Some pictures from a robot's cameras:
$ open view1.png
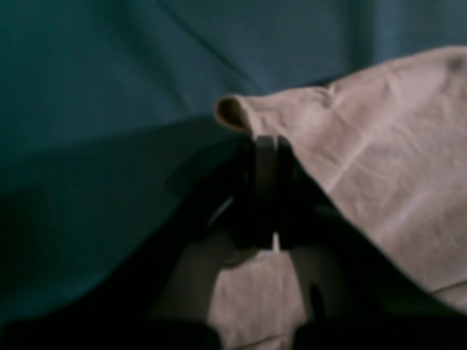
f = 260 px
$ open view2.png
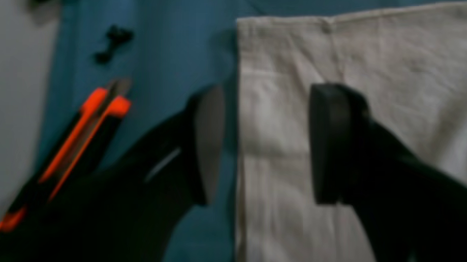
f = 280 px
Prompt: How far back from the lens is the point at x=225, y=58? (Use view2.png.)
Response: 23.8 cm

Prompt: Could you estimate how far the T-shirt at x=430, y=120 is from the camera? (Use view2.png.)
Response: 18.5 cm

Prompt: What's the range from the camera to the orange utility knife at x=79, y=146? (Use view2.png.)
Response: 23.9 cm

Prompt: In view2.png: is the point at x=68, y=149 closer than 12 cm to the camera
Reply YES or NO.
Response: NO

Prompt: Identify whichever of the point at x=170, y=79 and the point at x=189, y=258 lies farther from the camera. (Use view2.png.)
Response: the point at x=170, y=79

